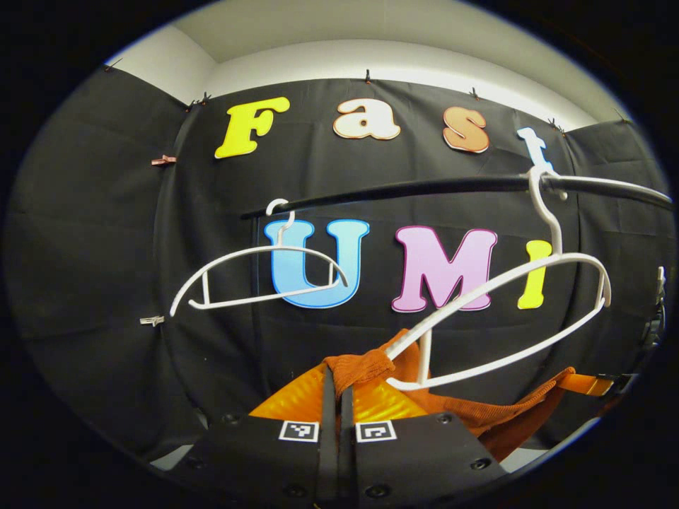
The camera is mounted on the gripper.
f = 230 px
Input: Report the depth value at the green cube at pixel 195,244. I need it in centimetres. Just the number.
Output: Not in frame
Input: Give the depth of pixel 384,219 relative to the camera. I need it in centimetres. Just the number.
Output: 66.4
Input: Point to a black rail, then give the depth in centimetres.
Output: 423,187, 21.7 cm
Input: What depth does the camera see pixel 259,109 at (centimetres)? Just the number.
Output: 71.5
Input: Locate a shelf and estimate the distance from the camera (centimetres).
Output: Not found
